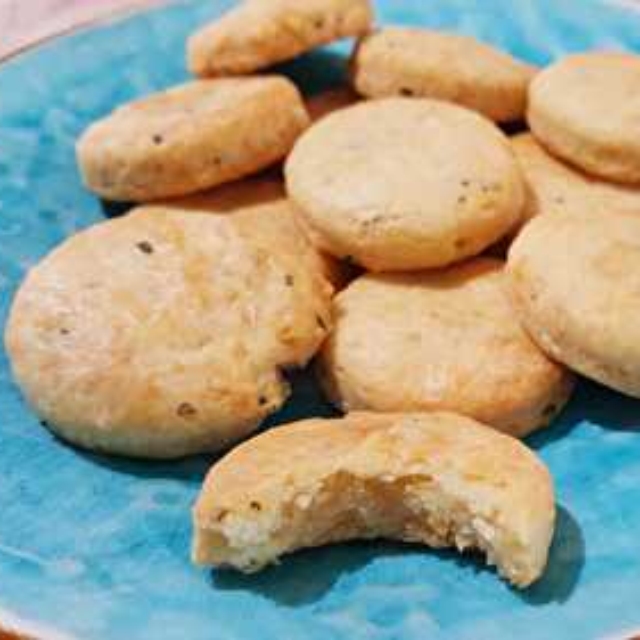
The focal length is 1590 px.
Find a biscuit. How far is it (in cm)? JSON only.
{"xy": [379, 490], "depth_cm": 22.3}
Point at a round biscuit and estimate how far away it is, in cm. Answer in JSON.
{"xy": [162, 333], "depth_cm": 24.4}
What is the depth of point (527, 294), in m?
0.254
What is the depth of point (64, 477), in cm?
23.8
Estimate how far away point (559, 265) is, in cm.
25.4
